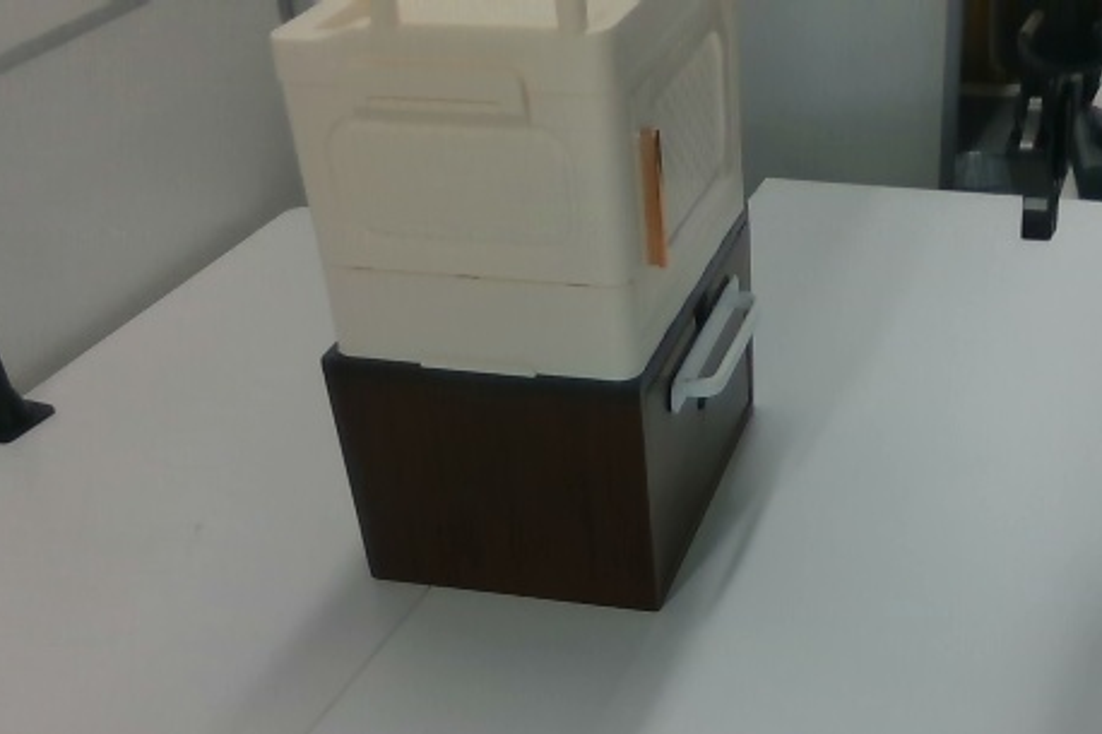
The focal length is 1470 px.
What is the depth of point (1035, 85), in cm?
95.2
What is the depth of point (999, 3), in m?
0.94
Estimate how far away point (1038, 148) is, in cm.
95.3
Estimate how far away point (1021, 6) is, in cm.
93.2
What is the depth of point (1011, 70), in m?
0.96
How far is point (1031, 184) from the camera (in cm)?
100.0
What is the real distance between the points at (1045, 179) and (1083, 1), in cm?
11.1
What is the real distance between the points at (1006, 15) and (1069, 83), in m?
0.08
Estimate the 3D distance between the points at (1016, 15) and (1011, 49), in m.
0.02
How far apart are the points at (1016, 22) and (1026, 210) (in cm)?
13.6
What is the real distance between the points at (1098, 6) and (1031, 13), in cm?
4.2
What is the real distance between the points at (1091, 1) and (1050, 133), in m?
0.09
